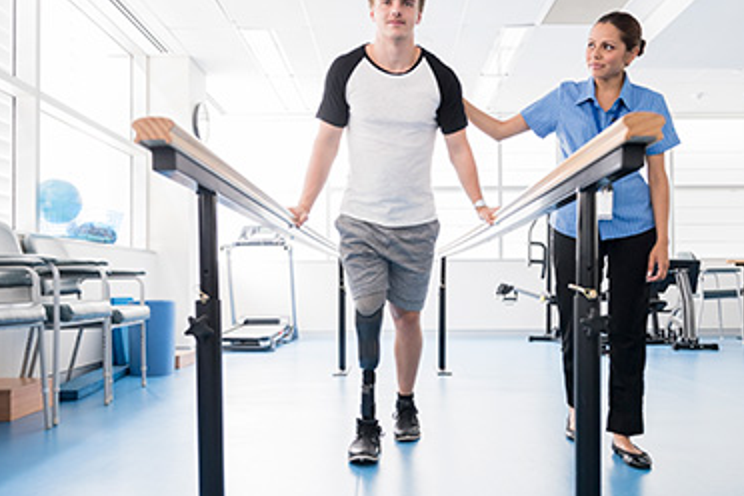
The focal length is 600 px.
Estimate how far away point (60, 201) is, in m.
3.97
